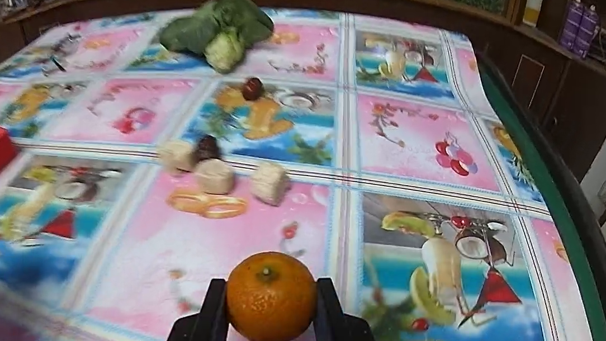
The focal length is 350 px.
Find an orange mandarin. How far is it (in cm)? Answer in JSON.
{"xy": [272, 298], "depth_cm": 9.5}
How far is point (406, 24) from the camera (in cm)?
40.9
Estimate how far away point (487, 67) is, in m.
0.402
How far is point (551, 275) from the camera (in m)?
0.171
